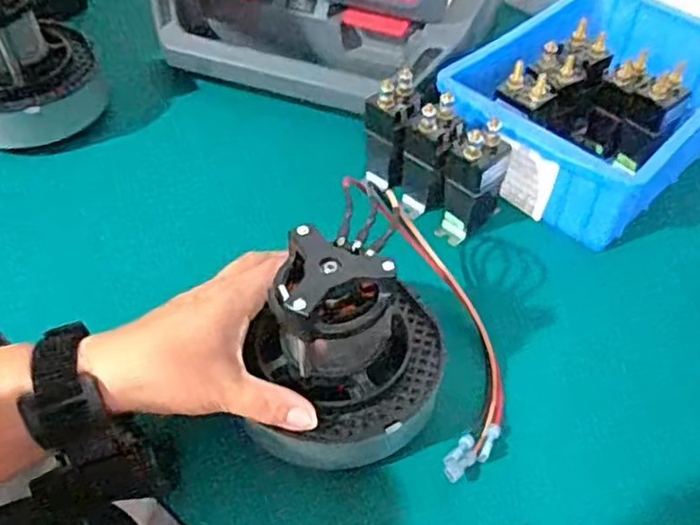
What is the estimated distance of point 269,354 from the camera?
364 millimetres

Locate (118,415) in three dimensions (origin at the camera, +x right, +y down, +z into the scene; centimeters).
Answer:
(-11.6, 7.8, 33.0)

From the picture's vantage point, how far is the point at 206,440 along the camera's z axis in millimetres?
353

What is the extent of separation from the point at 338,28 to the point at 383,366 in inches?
13.46

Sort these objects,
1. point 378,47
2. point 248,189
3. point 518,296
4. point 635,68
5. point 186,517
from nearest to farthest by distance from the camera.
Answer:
point 186,517 < point 518,296 < point 635,68 < point 378,47 < point 248,189

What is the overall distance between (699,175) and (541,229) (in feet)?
0.517

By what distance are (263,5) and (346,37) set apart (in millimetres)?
75

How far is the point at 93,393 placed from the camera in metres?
0.319

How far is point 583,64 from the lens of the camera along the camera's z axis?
0.538 meters

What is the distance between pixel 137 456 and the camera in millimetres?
346

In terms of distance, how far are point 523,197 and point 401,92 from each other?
0.122 meters

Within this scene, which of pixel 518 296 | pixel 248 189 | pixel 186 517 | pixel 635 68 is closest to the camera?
pixel 186 517

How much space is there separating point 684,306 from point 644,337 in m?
0.046

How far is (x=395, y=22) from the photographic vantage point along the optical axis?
574mm

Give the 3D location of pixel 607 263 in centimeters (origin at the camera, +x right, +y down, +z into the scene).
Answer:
(19.6, 0.2, 49.1)

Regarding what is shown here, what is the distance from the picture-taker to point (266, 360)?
0.362 metres

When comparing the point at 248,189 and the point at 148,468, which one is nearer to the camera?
the point at 148,468

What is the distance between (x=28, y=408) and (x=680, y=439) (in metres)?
0.373

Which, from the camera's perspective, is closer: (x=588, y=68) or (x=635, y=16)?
(x=588, y=68)

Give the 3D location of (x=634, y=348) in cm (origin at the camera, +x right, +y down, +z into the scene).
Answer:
(19.9, 6.1, 44.3)

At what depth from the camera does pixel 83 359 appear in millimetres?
323

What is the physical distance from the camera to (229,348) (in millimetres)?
340

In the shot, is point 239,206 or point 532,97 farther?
point 239,206
